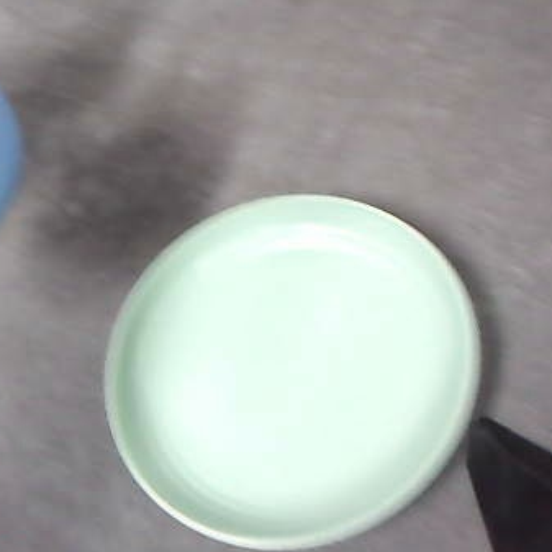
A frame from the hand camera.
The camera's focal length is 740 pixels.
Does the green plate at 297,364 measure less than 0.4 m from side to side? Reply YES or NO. YES
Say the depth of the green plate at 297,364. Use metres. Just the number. 0.411
